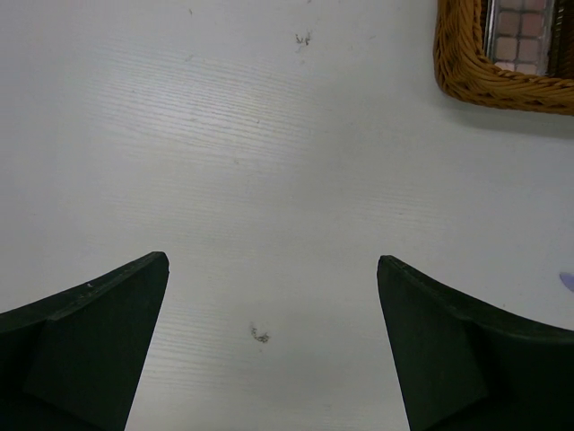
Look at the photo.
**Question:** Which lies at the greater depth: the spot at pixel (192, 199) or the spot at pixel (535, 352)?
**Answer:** spot at pixel (192, 199)

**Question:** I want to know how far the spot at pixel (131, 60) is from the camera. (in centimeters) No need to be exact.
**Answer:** 30

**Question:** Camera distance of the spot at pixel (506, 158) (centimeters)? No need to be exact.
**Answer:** 34

